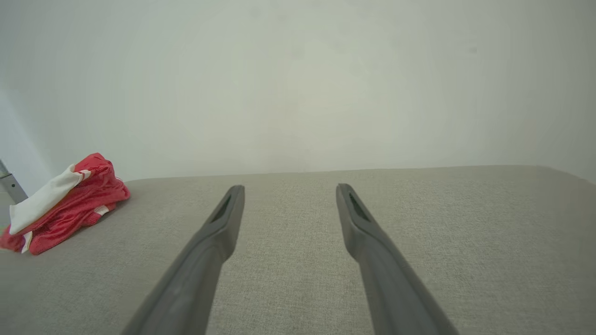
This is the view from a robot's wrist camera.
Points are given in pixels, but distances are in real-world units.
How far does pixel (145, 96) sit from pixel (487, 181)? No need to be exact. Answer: about 35in
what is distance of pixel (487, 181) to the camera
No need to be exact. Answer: about 14in
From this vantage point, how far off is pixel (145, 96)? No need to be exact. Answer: about 28in
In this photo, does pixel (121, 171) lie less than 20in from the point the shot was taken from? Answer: no
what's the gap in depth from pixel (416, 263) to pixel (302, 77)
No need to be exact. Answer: about 14in
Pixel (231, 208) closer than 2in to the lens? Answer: no
